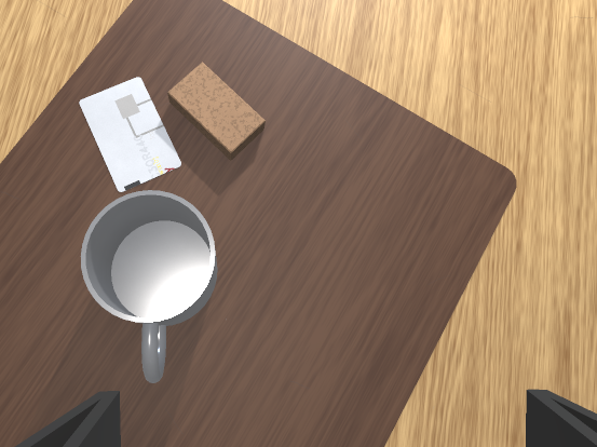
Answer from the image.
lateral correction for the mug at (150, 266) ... Left
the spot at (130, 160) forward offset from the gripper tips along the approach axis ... 33.0 centimeters
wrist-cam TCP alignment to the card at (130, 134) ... 12.4 centimeters left, then 7.7 centimeters up
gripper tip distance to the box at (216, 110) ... 34.5 centimeters
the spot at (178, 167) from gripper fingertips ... 34.6 centimeters
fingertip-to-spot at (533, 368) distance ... 37.4 centimeters
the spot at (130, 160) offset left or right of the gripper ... 12.2 centimeters left
